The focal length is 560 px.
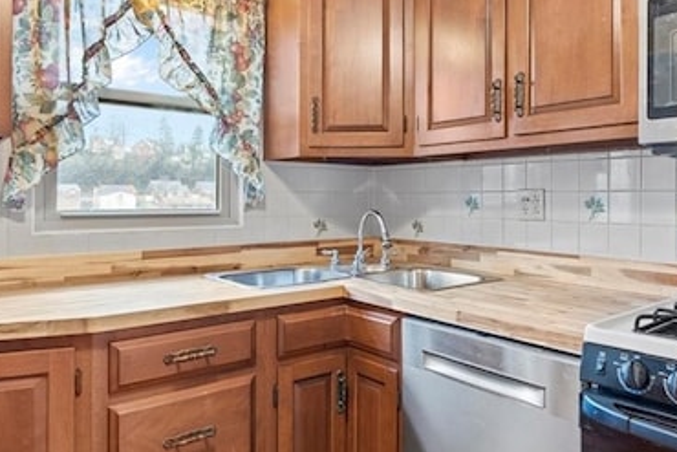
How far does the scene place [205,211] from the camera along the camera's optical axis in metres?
2.34

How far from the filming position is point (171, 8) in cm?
213

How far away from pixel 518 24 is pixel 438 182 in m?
0.85

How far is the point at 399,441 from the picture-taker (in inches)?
64.8

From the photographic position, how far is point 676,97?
116 cm

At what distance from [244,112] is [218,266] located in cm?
61

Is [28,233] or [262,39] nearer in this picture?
[28,233]

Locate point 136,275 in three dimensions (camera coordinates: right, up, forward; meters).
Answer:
(-0.69, -0.17, 2.11)

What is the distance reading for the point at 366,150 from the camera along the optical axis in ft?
7.03

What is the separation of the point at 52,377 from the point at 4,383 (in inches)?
3.6

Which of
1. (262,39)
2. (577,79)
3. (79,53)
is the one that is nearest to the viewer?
(577,79)

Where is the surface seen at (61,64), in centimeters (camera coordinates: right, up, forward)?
(-85, 51, 191)

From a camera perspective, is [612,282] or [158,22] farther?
[158,22]

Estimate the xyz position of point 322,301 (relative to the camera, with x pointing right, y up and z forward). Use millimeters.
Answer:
(-37, -236, 1802)

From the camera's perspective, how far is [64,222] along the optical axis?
2.03 m

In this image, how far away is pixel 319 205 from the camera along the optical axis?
8.36ft

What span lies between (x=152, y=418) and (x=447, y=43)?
1469 millimetres

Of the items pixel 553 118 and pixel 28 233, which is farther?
pixel 28 233

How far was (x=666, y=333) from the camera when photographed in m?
1.01

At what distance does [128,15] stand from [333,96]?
743 millimetres

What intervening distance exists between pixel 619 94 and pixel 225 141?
1466 mm

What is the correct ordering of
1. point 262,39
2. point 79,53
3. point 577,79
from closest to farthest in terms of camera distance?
point 577,79 → point 79,53 → point 262,39

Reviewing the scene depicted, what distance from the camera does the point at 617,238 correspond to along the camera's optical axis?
5.50 ft
